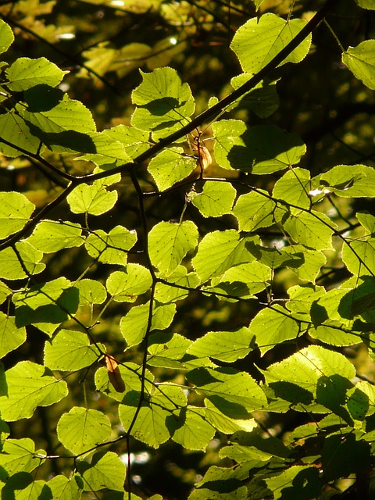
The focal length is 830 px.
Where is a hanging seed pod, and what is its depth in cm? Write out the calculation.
Pixel: (114, 373)
Edge pixels: (106, 354), (121, 391)
Size in the image = √((121 − 106)² + (391 − 354)²) = 40 px
Actual size ≈ 3.8 cm
Distance from the camera = focal length × actual size / size in the image = 830 × 3.8 / 40 = 78.8 cm
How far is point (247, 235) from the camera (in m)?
0.78
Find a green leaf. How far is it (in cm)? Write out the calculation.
Pixel: (255, 147)
Edge pixels: (215, 141), (304, 153)
Size in the image = √((304 − 215)² + (153 − 141)²) = 90 px
Actual size ≈ 7.8 cm
Distance from the camera = focal length × actual size / size in the image = 830 × 7.8 / 90 = 71.9 cm
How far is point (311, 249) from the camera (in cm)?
77.2
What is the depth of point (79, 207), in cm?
80.6
